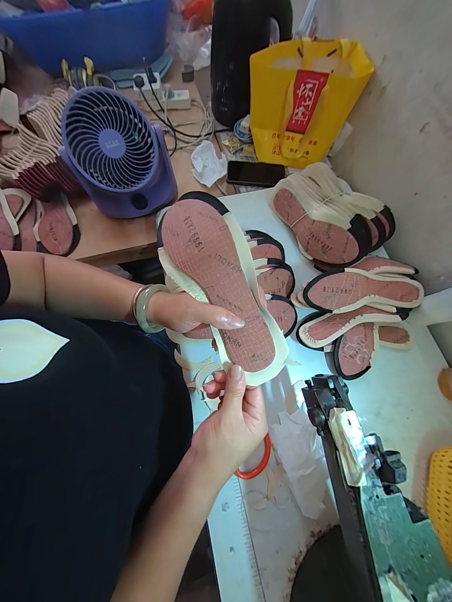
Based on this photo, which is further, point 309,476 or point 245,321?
point 309,476

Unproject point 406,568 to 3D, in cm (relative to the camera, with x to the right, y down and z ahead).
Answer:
(15.9, 23.6, 18.4)

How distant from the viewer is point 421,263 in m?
0.435

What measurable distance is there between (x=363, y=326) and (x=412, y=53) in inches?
19.90

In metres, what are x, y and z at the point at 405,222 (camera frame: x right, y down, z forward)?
(0.386, -0.169, 0.448)

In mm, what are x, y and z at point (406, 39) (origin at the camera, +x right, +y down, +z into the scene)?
(332, -481, 383)

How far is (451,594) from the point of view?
6.99 inches

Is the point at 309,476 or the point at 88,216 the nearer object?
the point at 309,476

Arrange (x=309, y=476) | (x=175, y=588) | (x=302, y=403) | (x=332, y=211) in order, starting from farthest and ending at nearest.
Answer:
(x=332, y=211), (x=302, y=403), (x=309, y=476), (x=175, y=588)

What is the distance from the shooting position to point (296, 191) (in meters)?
0.464

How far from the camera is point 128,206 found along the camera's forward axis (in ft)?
1.788

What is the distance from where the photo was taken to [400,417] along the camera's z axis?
387mm

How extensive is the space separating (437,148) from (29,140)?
3.016 ft

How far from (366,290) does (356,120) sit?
45.2 centimetres

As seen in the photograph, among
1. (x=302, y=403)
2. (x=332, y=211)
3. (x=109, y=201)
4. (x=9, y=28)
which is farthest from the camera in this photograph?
(x=9, y=28)

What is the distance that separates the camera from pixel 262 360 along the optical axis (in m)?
0.234

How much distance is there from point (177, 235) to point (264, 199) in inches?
14.69

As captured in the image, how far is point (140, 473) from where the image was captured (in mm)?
255

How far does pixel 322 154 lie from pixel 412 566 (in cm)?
76.4

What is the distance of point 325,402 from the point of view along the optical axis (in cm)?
24.1

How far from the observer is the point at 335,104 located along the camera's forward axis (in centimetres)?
47.3

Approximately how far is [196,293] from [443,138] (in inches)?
20.18
